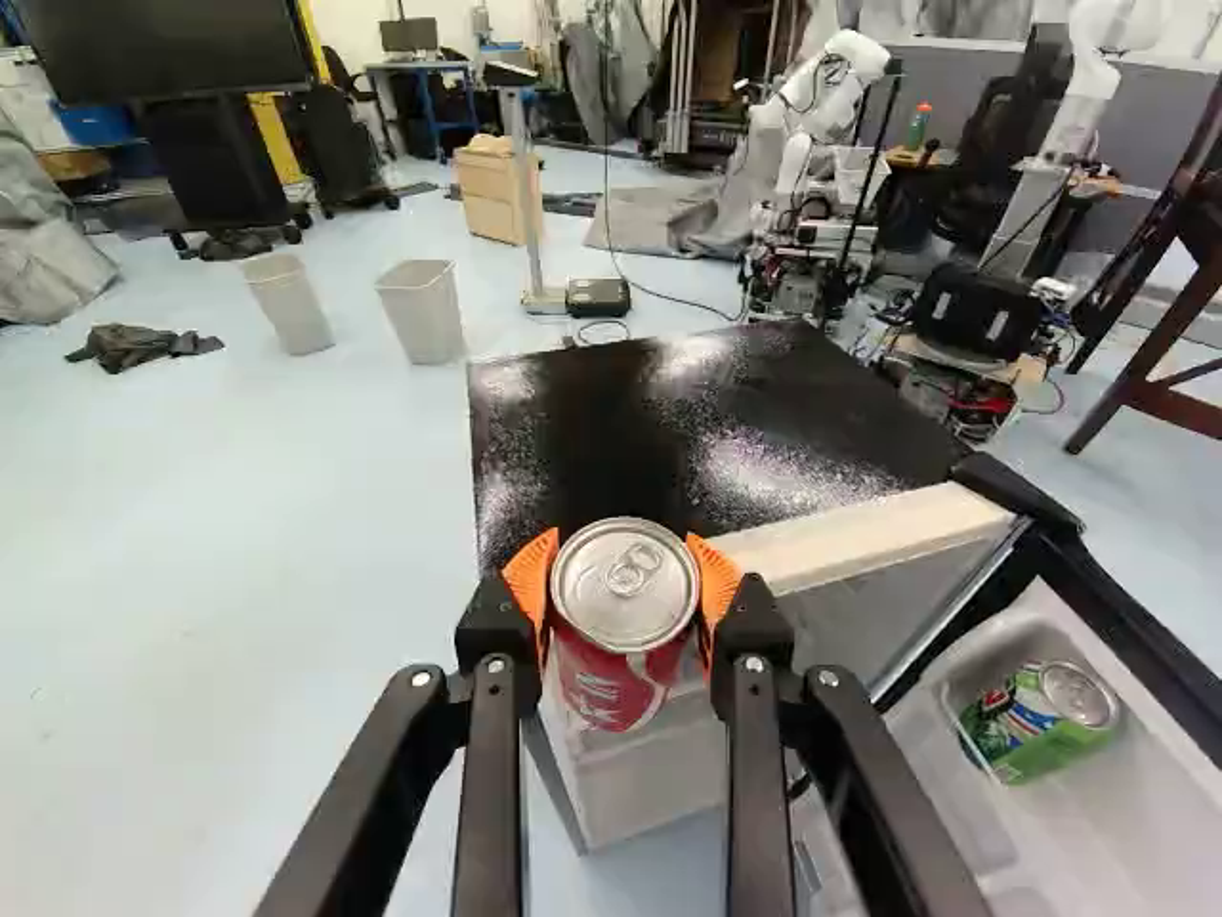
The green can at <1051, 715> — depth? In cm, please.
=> 32.1 centimeters
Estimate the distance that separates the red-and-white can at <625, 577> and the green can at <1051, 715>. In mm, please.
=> 363 millimeters
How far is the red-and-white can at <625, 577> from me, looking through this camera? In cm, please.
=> 17.2 centimeters
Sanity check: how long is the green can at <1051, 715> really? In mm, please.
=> 108 millimeters
